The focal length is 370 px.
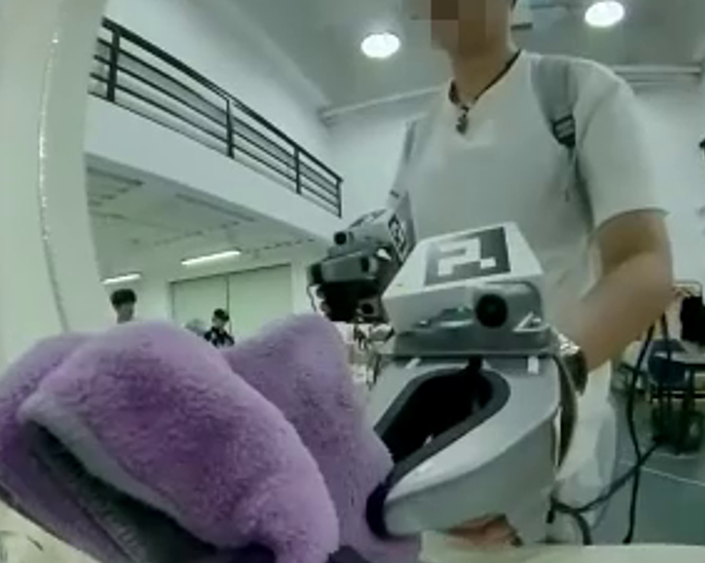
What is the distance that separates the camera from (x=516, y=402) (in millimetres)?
151

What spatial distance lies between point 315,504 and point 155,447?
0.158 ft

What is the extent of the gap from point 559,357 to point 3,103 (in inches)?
13.80

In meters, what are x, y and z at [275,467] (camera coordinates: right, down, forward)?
(-0.021, 0.051, 0.094)

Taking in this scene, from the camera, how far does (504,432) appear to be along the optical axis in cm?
13.6

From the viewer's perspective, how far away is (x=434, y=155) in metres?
0.602

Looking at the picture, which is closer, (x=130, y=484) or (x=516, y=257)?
(x=130, y=484)

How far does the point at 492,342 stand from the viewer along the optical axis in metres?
0.193

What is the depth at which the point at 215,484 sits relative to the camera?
0.089 meters

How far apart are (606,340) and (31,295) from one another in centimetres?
45.7

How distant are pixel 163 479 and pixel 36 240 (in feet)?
0.558

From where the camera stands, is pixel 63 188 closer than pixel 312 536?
No

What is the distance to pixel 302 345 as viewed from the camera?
0.118 metres

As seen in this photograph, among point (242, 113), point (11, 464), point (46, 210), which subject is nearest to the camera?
point (11, 464)

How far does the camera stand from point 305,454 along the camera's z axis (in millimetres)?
101

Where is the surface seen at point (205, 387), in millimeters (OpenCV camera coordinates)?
(-41, 28, 96)

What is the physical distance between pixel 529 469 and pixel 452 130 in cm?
55.6

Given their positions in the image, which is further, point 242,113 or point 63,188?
point 242,113

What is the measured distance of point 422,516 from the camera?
0.381ft

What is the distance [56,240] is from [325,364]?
0.583 ft

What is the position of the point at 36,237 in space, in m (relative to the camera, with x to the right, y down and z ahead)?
(-0.172, -0.033, 0.171)

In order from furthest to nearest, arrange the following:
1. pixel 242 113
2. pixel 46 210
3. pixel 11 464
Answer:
pixel 242 113 > pixel 46 210 > pixel 11 464

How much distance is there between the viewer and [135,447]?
0.084 m
